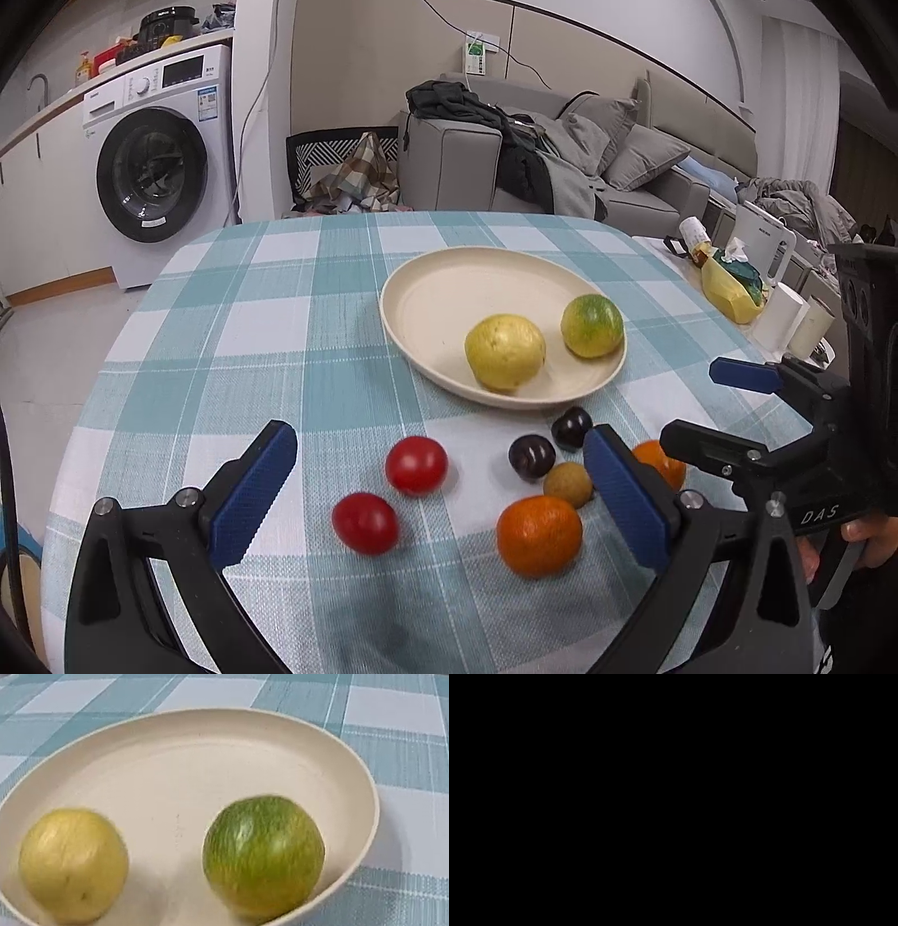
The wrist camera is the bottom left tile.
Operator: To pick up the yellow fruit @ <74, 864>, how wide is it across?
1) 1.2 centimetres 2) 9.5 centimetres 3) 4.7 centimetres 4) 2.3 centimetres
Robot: 3
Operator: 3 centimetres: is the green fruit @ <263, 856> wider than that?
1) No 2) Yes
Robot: 2
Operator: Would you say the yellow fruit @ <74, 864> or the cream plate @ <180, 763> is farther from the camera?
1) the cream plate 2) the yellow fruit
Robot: 1
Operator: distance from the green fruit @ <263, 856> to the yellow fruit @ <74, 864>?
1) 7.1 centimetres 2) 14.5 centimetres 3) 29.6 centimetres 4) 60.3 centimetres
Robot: 1
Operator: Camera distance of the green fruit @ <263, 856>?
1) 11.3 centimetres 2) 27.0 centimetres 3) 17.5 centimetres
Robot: 3
